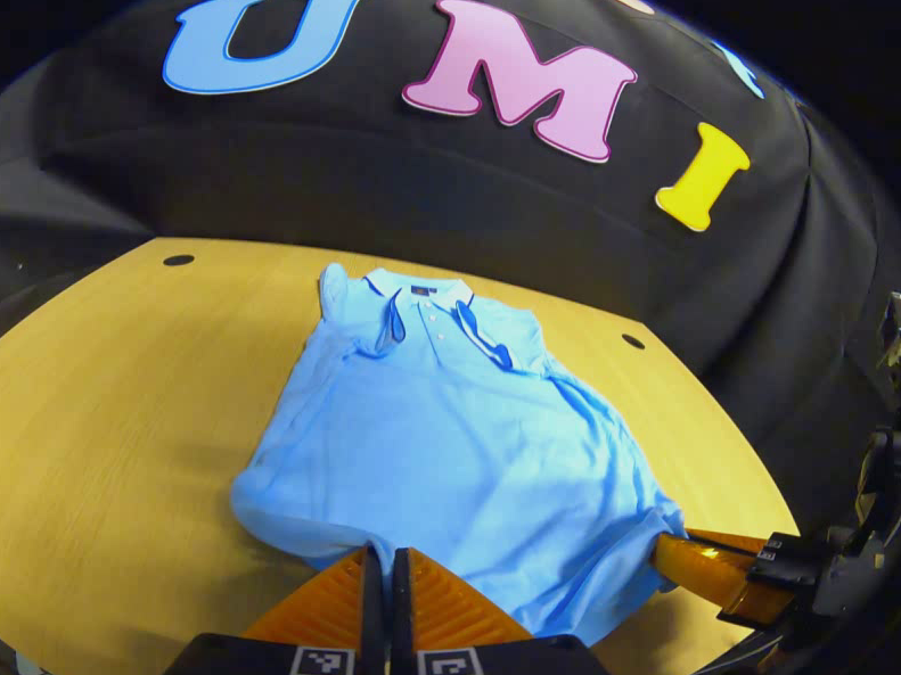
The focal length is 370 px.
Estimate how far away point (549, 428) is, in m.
0.325
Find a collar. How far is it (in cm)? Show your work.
Location: (451, 291)
Endpoints: (368, 282), (472, 298)
Size in the image = √((472 - 368)² + (298 - 282)²) = 105 px
Actual size ≈ 15.7 cm
Distance from the camera = focal length · actual size / size in the image = 370 · 15.7 / 105 = 55.3 cm
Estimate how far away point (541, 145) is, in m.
0.405
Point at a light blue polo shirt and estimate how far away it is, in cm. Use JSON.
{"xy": [441, 449], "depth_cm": 28.4}
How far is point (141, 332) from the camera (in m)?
0.327
